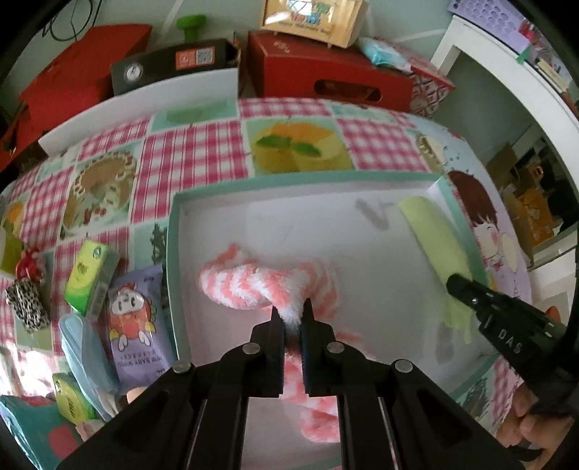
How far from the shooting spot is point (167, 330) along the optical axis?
13.5cm

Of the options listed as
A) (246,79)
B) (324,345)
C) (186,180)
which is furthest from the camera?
(246,79)

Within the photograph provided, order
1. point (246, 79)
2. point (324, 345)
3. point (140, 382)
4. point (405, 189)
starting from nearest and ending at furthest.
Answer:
point (324, 345)
point (140, 382)
point (405, 189)
point (246, 79)

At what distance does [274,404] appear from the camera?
0.135 meters

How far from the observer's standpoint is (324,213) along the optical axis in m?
0.199

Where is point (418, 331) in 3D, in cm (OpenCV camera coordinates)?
(12.0, 7.6, 17.0)

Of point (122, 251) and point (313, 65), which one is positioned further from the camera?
point (313, 65)

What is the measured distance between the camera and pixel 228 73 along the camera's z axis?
239mm

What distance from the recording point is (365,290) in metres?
0.178

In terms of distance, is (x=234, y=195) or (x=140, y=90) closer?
(x=234, y=195)

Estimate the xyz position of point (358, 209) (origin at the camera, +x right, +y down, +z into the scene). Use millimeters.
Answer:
(68, -38, 207)

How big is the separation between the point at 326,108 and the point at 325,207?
17.4 cm

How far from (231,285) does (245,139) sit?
17.5cm

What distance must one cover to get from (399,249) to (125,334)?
0.248m

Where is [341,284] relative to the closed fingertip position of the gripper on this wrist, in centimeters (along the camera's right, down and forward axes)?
(4.3, -0.5, 4.6)

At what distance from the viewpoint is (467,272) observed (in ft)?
0.494

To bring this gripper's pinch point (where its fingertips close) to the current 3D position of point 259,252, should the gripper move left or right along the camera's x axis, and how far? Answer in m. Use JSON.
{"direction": "left", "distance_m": 0.023}

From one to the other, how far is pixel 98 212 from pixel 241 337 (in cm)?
19.8

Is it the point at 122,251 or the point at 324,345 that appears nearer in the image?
the point at 324,345

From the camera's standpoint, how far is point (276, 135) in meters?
0.231

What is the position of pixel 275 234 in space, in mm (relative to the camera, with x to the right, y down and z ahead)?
(-11, -12, 186)

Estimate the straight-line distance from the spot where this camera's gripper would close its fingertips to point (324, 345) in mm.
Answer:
51

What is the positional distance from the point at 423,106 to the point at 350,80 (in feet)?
0.993

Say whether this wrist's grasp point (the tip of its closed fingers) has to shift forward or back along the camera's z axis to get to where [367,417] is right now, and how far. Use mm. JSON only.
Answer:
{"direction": "back", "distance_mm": 87}

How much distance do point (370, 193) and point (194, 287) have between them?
0.190 m

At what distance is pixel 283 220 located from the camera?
0.191 metres

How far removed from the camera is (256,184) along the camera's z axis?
175mm
